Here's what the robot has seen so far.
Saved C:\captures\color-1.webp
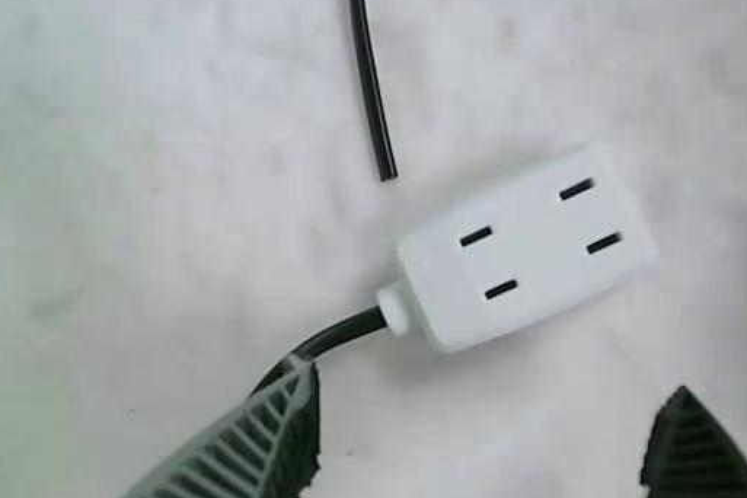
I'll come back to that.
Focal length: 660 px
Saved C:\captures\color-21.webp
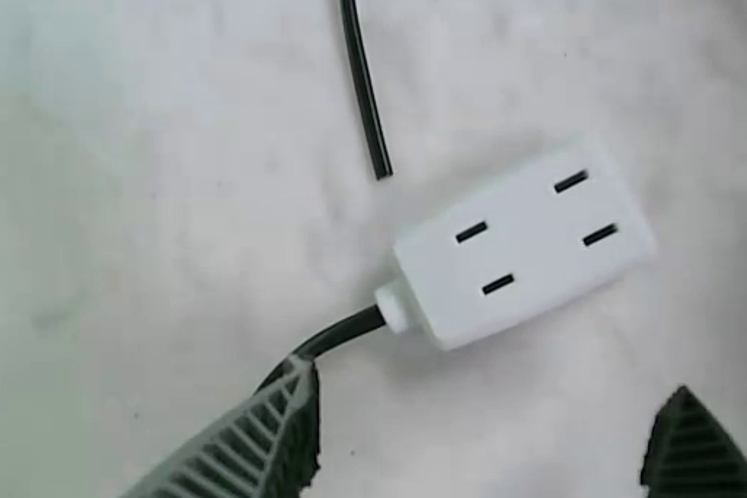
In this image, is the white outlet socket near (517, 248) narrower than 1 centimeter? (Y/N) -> N
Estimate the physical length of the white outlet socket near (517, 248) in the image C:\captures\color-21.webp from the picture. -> Roughly 5.6 centimeters at its longest.
